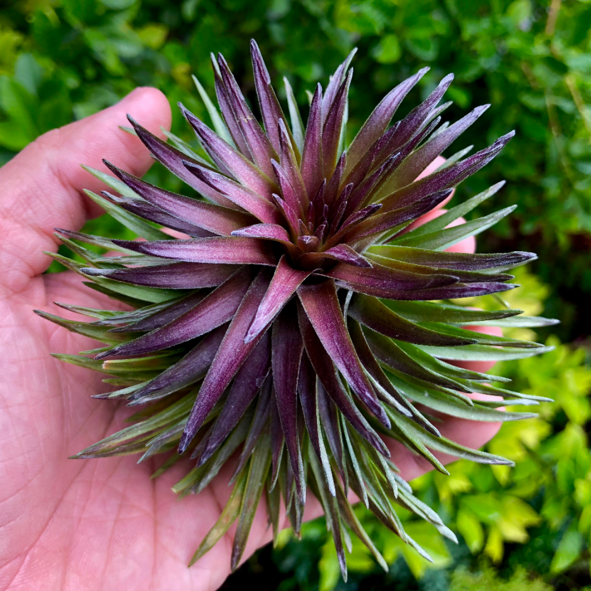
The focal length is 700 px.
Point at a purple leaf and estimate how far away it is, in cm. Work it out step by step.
Pixel: (289, 388)
Edges: (283, 310), (303, 503)
Apparent size = sqrt((303 - 283)^2 + (503 - 310)^2) = 194 px
Physical size ≈ 5.1 cm
Distance from the camera = focal length * physical size / apparent size = 700 * 5.1 / 194 = 18.4 cm
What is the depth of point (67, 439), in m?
0.232
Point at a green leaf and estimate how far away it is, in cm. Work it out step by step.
Pixel: (444, 312)
Edges: (381, 301), (521, 312)
Apparent size = sqrt((521 - 381)^2 + (312 - 301)^2) = 140 px
Physical size ≈ 3.8 cm
Distance from the camera = focal length * physical size / apparent size = 700 * 3.8 / 140 = 19.0 cm
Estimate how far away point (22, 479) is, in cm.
21.7
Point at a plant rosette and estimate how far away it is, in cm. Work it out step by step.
Pixel: (298, 306)
Edges: (253, 41), (294, 529)
Apparent size = sqrt((294 - 253)^2 + (529 - 41)^2) = 490 px
Physical size ≈ 13.3 cm
Distance from the camera = focal length * physical size / apparent size = 700 * 13.3 / 490 = 19.0 cm
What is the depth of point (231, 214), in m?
0.187
